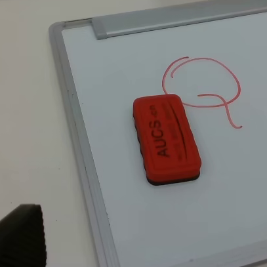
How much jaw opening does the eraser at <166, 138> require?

5.9 centimeters.

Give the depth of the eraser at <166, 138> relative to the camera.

43.3 centimeters.

